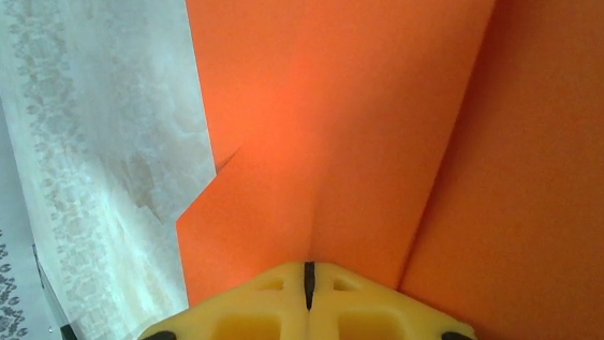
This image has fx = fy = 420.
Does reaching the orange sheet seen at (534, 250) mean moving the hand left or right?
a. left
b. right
b
